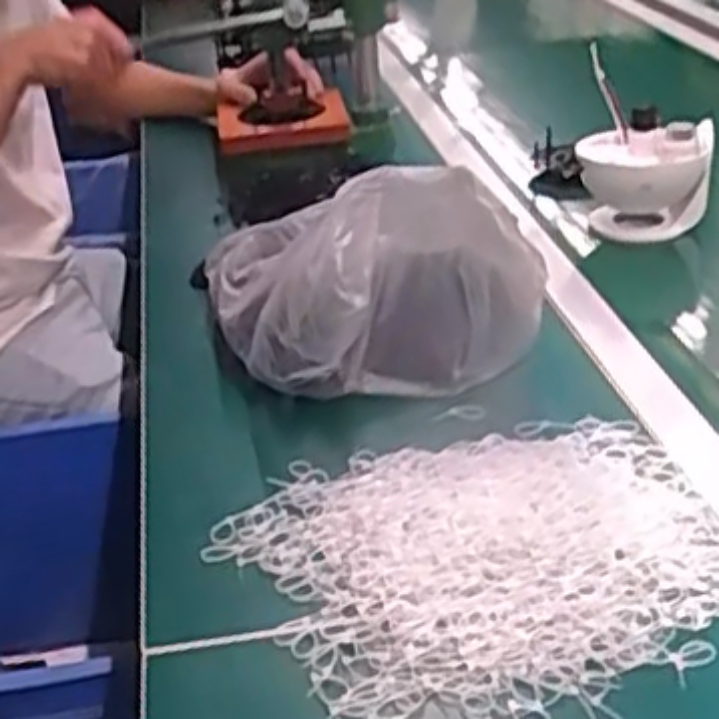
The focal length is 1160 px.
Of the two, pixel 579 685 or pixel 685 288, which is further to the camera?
pixel 685 288

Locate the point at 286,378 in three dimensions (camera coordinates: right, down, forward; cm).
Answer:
(-5.4, 1.4, 86.0)

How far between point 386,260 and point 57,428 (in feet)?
1.778

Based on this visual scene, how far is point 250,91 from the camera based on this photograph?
1.502m

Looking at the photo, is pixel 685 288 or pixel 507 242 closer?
pixel 507 242

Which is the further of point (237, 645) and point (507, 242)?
point (507, 242)

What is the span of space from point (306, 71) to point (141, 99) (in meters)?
0.235

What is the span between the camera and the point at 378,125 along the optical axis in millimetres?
1446

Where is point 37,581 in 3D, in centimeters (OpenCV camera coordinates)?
(-35.3, 24.2, 124.5)

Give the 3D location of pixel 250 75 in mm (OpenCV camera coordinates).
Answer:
(-141, -360, 1518)

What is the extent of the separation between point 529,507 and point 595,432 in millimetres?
117

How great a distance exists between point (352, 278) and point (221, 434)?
146 mm

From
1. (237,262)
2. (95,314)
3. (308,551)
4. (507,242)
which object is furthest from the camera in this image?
(95,314)

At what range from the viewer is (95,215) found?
2.299m

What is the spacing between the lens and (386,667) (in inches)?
23.88

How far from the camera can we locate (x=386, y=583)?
0.658m

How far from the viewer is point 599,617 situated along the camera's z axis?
62.3cm

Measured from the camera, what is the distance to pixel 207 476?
0.780m

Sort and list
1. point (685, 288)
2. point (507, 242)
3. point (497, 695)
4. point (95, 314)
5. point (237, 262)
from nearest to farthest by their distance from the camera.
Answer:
point (497, 695) → point (507, 242) → point (237, 262) → point (685, 288) → point (95, 314)

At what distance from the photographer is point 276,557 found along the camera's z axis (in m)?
0.705

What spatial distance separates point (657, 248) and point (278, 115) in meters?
0.511

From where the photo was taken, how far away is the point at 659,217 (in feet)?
3.744

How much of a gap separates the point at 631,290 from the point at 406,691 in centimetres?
65.5
